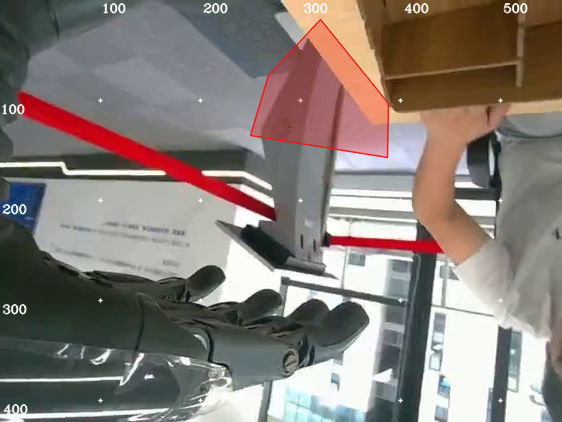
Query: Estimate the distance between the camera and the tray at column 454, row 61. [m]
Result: 0.29 m
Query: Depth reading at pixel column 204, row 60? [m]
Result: 2.09 m
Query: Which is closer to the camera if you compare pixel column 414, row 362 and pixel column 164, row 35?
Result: pixel column 164, row 35
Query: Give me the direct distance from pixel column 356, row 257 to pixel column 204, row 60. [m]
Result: 2.56 m
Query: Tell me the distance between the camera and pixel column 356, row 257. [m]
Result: 3.94 m
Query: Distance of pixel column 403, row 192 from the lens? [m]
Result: 3.42 m
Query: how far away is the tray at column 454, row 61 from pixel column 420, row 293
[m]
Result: 3.21 m
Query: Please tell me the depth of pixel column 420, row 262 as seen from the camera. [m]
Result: 3.29 m
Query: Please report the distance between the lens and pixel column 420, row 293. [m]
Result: 3.22 m
